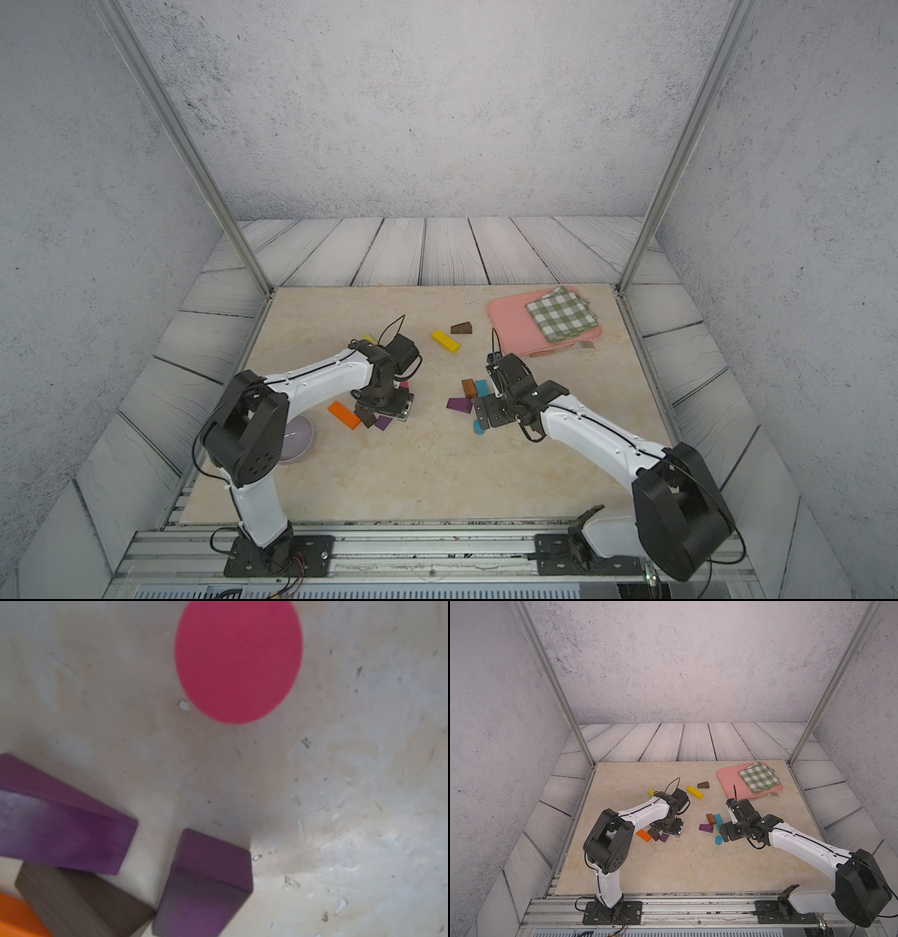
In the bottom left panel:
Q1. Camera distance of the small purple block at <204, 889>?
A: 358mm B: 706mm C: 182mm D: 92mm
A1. D

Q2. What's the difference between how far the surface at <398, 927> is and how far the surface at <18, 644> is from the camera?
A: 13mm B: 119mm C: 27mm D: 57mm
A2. C

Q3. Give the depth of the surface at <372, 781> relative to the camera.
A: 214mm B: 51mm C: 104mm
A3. C

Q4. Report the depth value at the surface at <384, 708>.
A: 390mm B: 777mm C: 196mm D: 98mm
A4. D

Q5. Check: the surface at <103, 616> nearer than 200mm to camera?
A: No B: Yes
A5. B

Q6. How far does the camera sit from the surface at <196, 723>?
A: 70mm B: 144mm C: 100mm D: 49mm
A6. C

